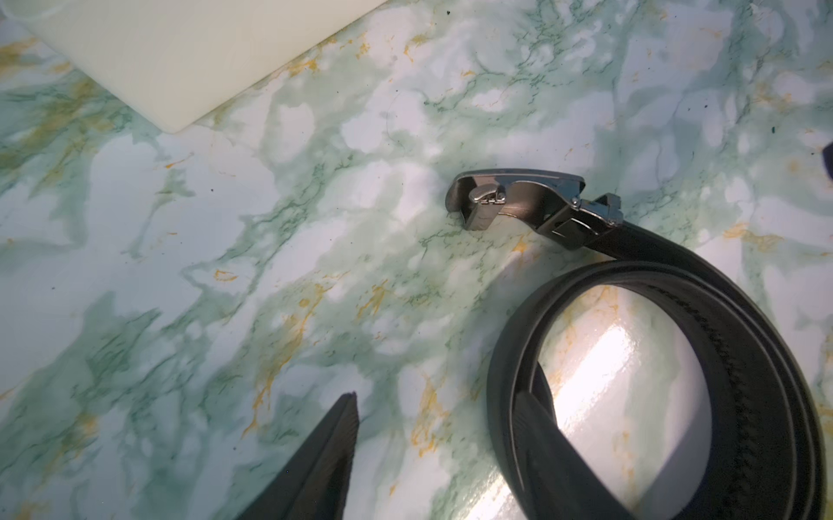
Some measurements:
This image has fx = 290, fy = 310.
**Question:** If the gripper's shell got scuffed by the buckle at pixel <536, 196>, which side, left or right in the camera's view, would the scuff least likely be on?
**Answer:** left

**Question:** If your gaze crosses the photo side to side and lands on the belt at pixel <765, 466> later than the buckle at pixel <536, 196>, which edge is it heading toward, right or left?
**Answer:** right

